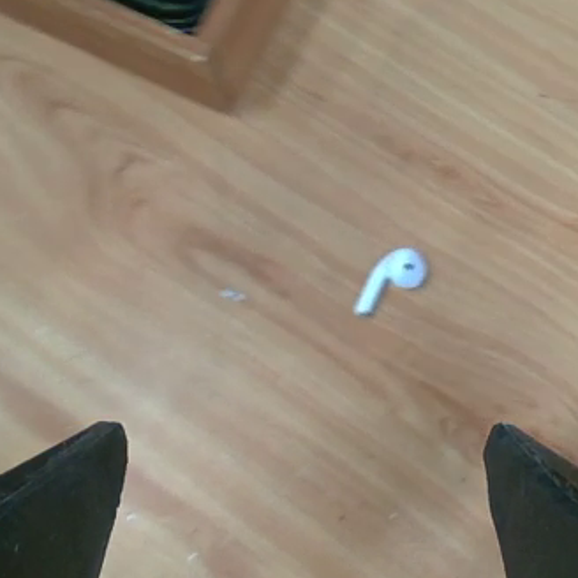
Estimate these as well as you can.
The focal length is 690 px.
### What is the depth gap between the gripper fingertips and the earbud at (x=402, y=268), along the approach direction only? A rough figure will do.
The along-axis distance from the fingertips to the earbud at (x=402, y=268) works out to 12 centimeters.

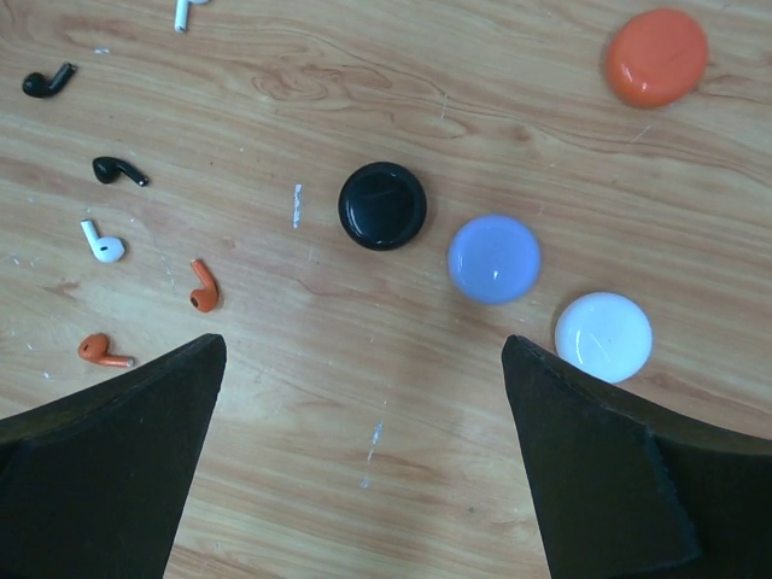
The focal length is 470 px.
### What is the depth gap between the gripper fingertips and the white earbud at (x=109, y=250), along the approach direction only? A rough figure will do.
The along-axis distance from the fingertips to the white earbud at (x=109, y=250) works out to 12 centimeters.

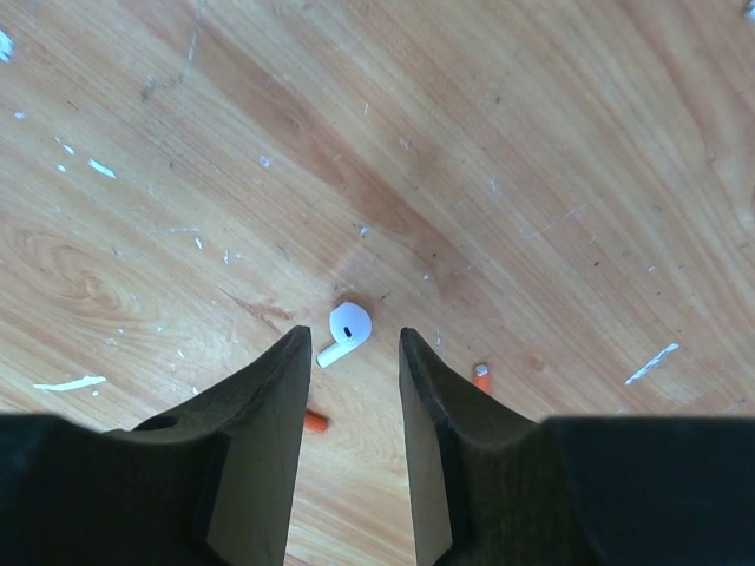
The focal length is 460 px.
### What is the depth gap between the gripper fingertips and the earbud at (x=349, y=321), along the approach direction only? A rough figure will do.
The along-axis distance from the fingertips to the earbud at (x=349, y=321) works out to 2 centimeters.

